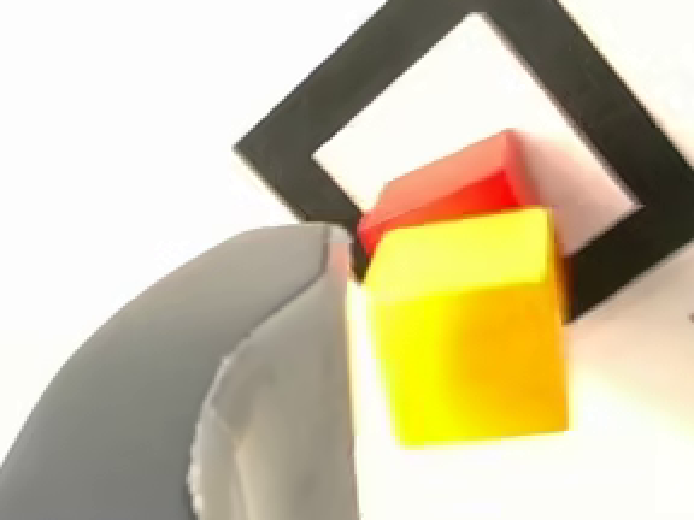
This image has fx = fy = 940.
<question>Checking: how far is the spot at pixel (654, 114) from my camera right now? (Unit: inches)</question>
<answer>10.0 inches</answer>
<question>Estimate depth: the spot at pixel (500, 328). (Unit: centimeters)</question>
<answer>19.9 centimeters</answer>
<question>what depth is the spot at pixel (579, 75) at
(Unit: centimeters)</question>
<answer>25.5 centimeters</answer>
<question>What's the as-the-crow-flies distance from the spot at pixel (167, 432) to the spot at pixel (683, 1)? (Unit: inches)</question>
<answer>8.2 inches</answer>
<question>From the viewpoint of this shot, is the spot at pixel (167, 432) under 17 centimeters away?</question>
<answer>yes</answer>
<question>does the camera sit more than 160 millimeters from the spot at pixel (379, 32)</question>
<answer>yes</answer>
